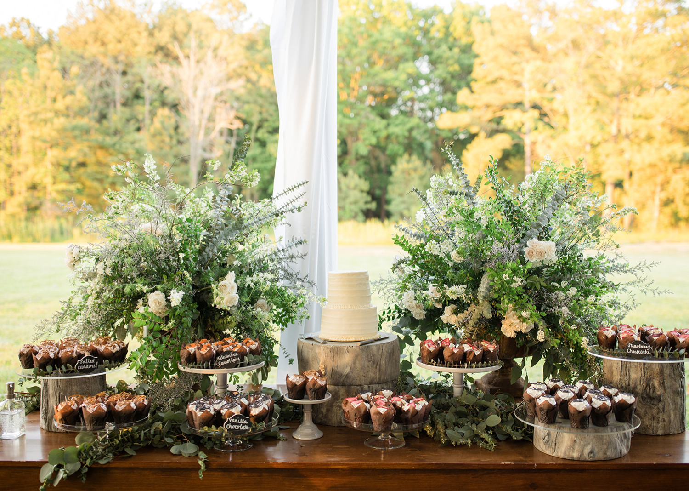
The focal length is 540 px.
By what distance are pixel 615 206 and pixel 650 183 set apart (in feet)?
9.73

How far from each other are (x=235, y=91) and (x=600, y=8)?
3248mm

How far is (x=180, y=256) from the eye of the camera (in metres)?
1.77

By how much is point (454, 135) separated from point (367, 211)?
3.47ft

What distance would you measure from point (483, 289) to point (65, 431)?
1386 millimetres

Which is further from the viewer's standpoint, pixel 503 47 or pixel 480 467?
pixel 503 47

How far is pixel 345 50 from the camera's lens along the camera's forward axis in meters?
5.16

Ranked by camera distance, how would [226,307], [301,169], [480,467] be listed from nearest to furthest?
[480,467] → [226,307] → [301,169]

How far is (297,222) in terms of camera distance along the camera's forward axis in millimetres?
2262

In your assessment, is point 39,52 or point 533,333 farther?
point 39,52

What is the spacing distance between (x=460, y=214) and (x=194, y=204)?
0.95 metres

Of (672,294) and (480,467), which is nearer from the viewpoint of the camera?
(480,467)

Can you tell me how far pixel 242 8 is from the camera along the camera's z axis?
16.8 feet

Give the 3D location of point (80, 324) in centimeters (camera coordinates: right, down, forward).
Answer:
(-92, 28, 188)

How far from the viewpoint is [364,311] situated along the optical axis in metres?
1.81

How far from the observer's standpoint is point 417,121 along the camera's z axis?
505 cm

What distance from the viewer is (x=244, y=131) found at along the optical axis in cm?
496

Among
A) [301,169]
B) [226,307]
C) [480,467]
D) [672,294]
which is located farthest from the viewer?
[672,294]

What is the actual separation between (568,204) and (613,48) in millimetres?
3256

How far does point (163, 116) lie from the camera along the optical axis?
5094 mm

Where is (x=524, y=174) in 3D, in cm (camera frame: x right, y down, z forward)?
(152, -60, 456)

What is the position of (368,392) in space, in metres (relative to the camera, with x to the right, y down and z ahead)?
(0.07, 0.44, 1.61)

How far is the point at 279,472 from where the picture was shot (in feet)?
4.81
